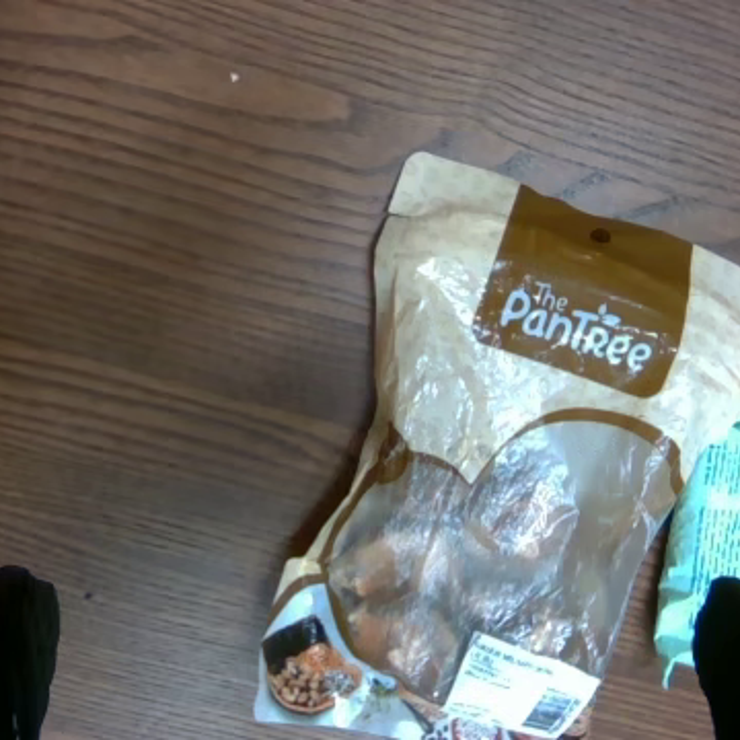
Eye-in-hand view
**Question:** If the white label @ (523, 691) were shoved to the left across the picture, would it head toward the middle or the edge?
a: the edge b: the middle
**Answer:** b

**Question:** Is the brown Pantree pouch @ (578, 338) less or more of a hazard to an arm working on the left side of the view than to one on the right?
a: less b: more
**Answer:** a

